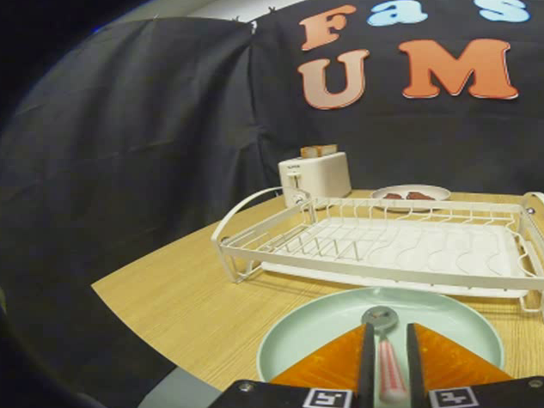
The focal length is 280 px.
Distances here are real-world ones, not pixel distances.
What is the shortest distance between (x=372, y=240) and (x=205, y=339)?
319mm

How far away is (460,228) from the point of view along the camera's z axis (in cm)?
41.1

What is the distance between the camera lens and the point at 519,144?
0.54 m

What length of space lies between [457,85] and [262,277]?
772 mm

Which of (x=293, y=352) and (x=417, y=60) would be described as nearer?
(x=293, y=352)

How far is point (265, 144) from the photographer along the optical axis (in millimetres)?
1162

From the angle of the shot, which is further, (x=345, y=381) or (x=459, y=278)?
(x=459, y=278)

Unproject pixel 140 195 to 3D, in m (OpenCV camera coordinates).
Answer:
(-0.484, -0.047, 0.933)

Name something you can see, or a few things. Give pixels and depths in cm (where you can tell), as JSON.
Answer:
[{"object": "pale green plate", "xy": [313, 328], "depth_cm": 25.0}, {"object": "emptied dish rack", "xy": [390, 242], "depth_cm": 41.8}, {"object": "spoon", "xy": [386, 350]}]

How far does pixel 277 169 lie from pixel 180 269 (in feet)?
2.45

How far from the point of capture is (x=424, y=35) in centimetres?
63.6

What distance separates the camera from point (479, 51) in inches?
21.08

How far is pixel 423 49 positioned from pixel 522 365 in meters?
0.92

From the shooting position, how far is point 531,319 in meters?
0.16

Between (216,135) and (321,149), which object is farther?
(216,135)

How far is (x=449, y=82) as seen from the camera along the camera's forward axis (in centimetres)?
63.6

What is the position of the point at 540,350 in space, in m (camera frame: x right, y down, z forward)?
(0.214, 0.147, 0.123)

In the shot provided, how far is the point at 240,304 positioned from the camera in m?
0.34
